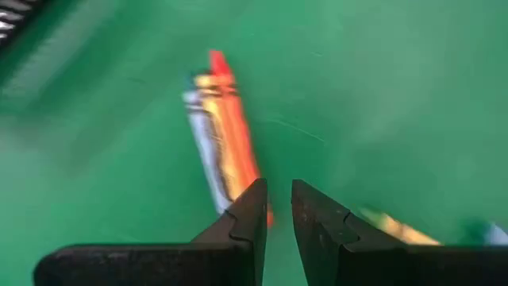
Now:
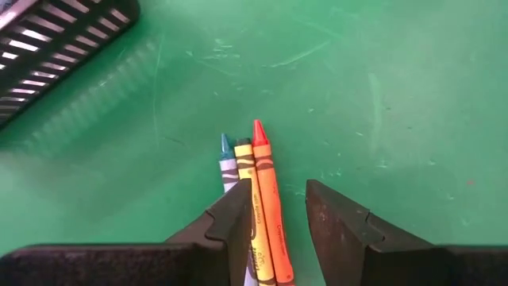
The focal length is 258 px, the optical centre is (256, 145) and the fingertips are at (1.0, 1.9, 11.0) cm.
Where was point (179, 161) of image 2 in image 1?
[147, 99]
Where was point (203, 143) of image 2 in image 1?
[168, 79]
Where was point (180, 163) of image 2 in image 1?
[148, 100]
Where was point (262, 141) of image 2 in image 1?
[223, 71]
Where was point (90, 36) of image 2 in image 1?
out of view
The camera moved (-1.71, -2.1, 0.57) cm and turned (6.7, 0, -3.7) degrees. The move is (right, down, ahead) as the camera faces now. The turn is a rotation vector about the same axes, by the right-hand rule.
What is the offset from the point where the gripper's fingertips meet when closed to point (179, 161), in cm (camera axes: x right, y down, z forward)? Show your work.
Match in image 1: (147, 99)
Lens distortion: small
Corrected for the turn = (147, 99) rotated by (-6.7, 0, 3.7) degrees = (151, 123)
Parallax in y = 123 - 161 = -38 px
Pixels from centre = 123 - 145 = -22 px
Depth = (focal length * move down - pixels from centre * move ahead) / parallax = (258 * (-2.1) - (-22) * 0.57) / (-38) = (-541.8 - (-12.54)) / (-38) = -529.26 / (-38) = 13.9 cm
Right of the camera = (x - centre x) * depth / focal length = (179 - 256) * 13.9 / 258 = -4.1 cm
Down from the camera = (y - centre y) * depth / focal length = (161 - 145) * 13.9 / 258 = 0.9 cm
From the fingertips = (right, down, depth) - fingertips = (-4.1, 0.9, 13.9) - (1.0, 1.9, 11.0) = (-5.1, -1.0, 2.9) cm
Between the fingers? no
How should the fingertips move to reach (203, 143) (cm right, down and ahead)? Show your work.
Match in image 1: (168, 79)
Lens distortion: small
Corrected for the turn = (168, 79) rotated by (-6.7, 0, 3.7) degrees = (173, 105)
Parallax in y = 105 - 143 = -38 px
Pixels from centre = 105 - 145 = -40 px
Depth = (focal length * move down - pixels from centre * move ahead) / parallax = (258 * (-2.1) - (-40) * 0.57) / (-38) = (-541.8 - (-22.8)) / (-38) = -519 / (-38) = 13.7 cm
Right of the camera = (x - centre x) * depth / focal length = (203 - 256) * 13.7 / 258 = -2.8 cm
Down from the camera = (y - centre y) * depth / focal length = (143 - 145) * 13.7 / 258 = -0.1 cm
From the fingertips = (right, down, depth) - fingertips = (-2.8, -0.1, 13.7) - (1.0, 1.9, 11.0) = (-3.8, -2.0, 2.7) cm
Between the fingers? no
